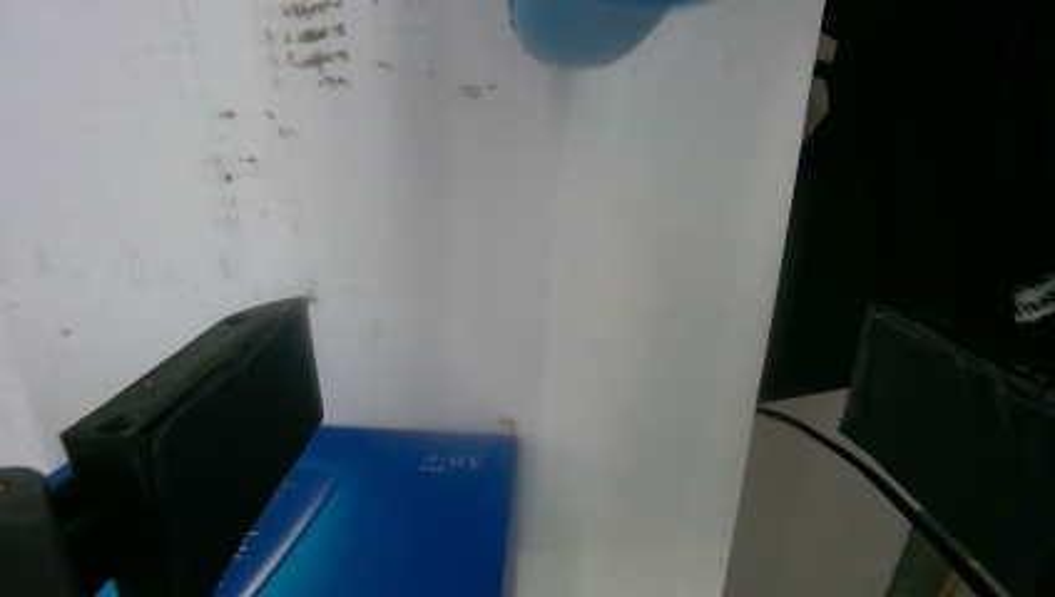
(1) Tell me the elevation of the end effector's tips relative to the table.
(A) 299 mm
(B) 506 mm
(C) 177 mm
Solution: C
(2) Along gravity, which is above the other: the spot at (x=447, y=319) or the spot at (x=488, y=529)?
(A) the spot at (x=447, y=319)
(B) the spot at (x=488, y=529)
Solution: B
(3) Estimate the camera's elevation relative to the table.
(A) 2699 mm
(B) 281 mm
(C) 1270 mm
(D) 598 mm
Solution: B
